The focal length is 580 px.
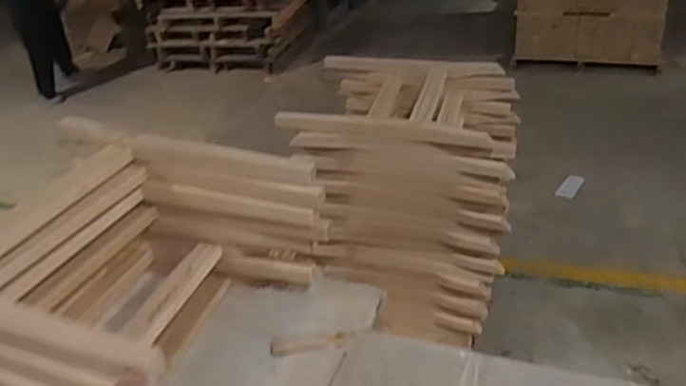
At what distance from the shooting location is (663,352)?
194.0cm

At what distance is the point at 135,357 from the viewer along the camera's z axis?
2.203 ft

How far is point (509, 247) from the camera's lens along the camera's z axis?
2.513 metres

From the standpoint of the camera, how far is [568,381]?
868mm

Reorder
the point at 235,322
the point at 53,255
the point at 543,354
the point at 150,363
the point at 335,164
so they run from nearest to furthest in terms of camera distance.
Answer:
the point at 150,363 < the point at 53,255 < the point at 235,322 < the point at 335,164 < the point at 543,354

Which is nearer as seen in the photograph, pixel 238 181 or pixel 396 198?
pixel 238 181

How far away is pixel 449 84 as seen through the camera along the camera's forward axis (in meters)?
1.907

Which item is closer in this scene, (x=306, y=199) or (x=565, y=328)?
(x=306, y=199)

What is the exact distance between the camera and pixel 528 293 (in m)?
2.101

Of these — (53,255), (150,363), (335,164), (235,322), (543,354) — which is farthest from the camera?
(543,354)

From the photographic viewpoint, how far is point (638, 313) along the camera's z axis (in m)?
2.092

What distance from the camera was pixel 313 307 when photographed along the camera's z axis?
1172mm

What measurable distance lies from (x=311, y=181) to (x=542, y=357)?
128.7cm

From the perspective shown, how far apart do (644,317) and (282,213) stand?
1.608m

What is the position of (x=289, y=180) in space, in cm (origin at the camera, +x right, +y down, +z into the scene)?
(-9.8, -2.3, 105.6)

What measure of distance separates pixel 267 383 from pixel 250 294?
0.252 metres

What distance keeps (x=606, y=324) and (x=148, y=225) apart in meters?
1.619

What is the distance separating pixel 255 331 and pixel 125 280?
364mm

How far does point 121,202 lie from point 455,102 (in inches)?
45.83

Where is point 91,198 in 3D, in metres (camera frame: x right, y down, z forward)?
(-0.476, 0.010, 1.097)

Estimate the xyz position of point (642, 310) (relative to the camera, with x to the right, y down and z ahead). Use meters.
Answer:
(1.086, 0.425, 2.099)

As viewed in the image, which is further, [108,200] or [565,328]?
[565,328]

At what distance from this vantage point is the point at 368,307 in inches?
45.12
